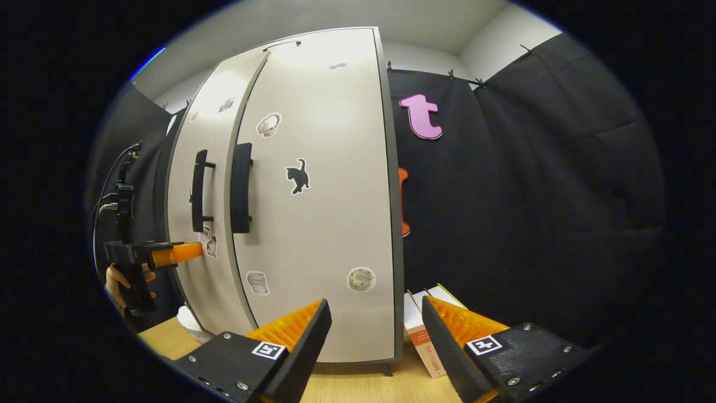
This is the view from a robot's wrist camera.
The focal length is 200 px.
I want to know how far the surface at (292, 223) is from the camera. ~310 millimetres
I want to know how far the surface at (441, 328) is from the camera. ~88 millimetres
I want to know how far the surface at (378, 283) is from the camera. ~307 millimetres
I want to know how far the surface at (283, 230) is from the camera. ~308 millimetres
